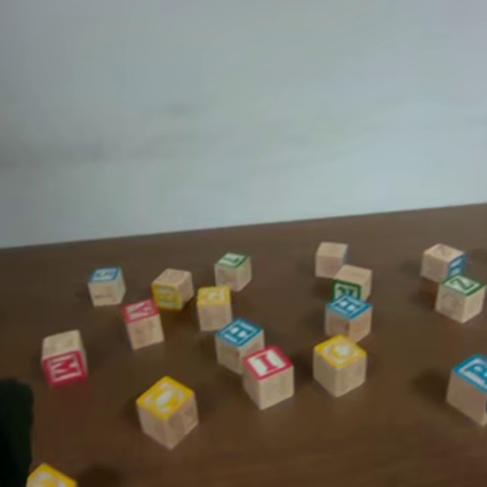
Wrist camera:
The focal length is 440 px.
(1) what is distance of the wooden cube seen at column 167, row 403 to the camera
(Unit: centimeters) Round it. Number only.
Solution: 31
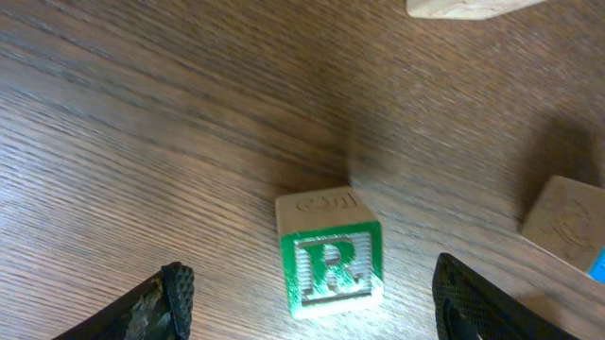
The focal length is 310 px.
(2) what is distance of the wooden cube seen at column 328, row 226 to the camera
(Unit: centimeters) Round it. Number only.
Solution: 9
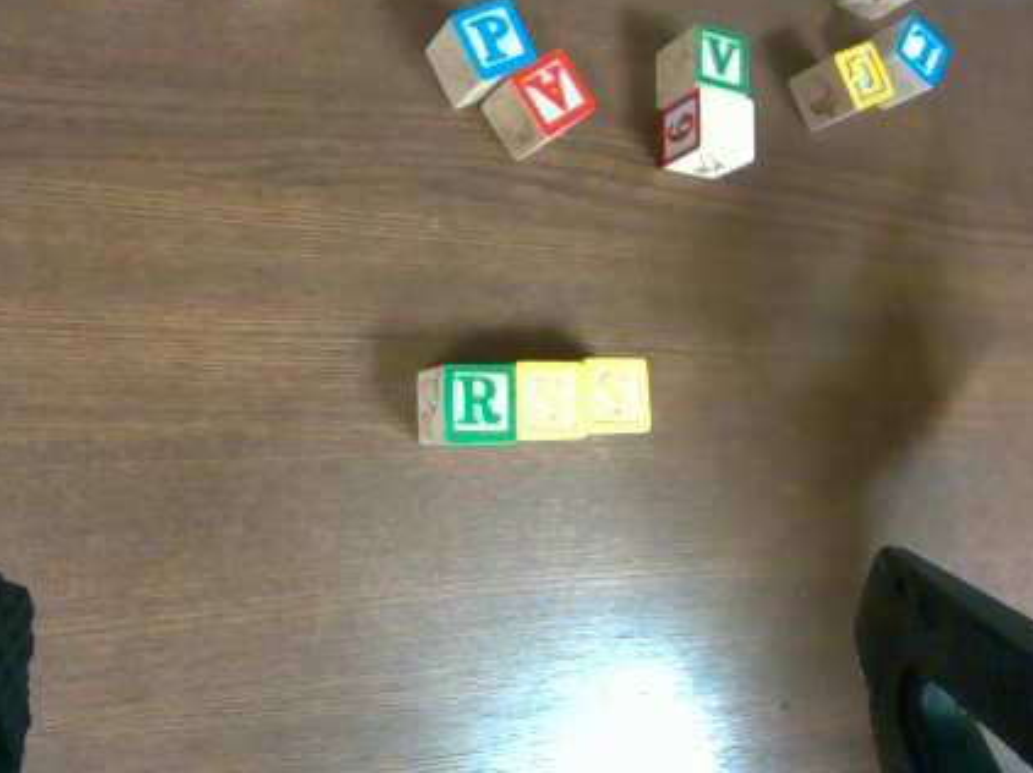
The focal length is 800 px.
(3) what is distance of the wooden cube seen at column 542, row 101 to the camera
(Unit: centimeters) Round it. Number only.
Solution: 33
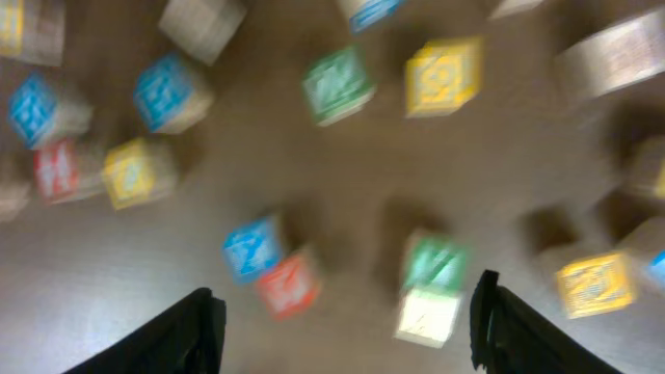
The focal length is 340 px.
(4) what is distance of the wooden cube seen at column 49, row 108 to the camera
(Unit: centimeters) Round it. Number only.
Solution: 24
